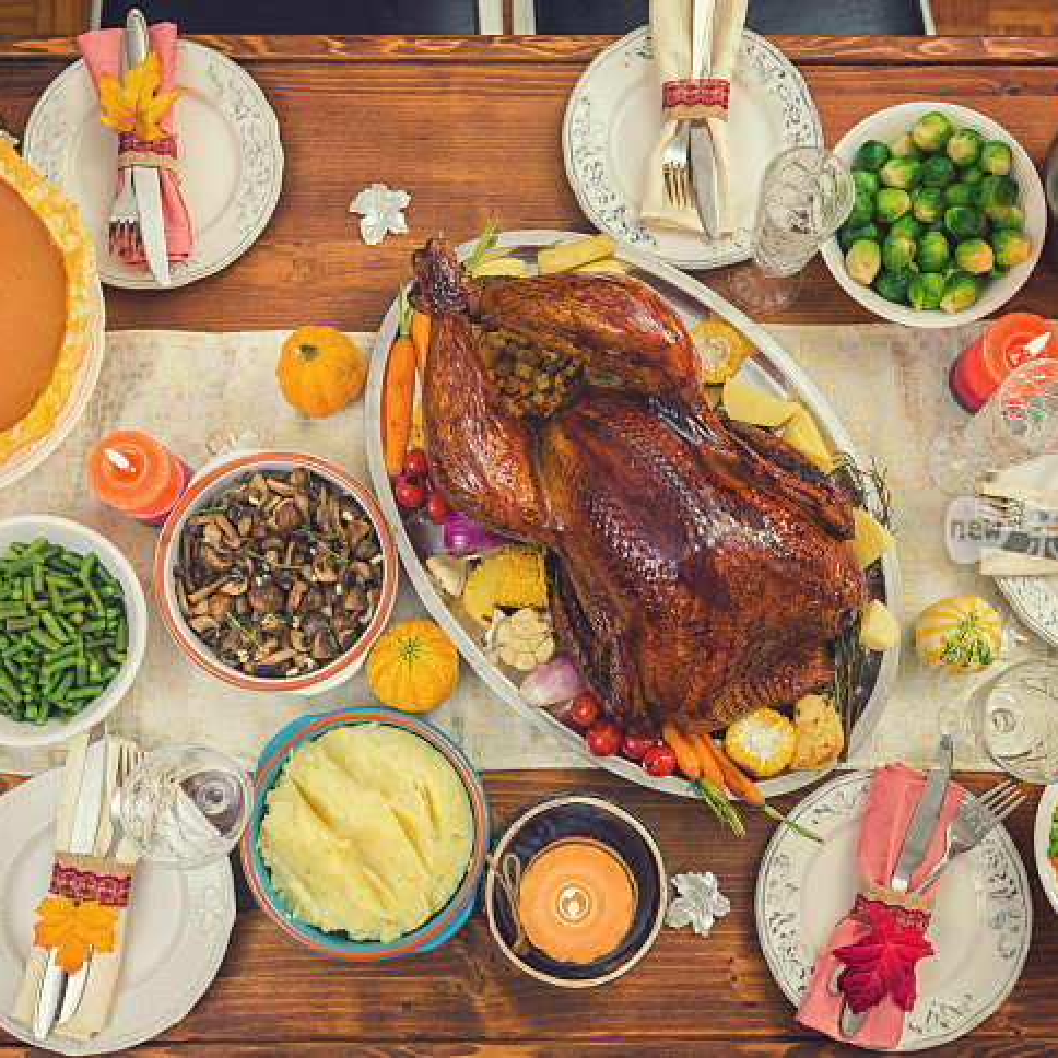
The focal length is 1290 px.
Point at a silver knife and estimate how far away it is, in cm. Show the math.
Location: (84, 847)
Endpoints: (40, 1039), (101, 739)
Size in pixels = sqrt((101 - 40)**2 + (1039 - 739)**2) = 306 px
Real size ~ 22.6 cm
Distance from the camera = focal length * real size / size in pixels = 1290 * 22.6 / 306 = 95.3 cm
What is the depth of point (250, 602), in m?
0.958
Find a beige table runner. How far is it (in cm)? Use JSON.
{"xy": [195, 388], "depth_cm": 103.1}
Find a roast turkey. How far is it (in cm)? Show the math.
Location: (641, 501)
Endpoints: (427, 248), (803, 694)
Size in pixels = sqrt((803 - 427)**2 + (694 - 248)**2) = 583 px
Real size ~ 41.6 cm
Distance from the camera = focal length * real size / size in pixels = 1290 * 41.6 / 583 = 92.0 cm
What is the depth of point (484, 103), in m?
1.067
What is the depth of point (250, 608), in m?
0.959
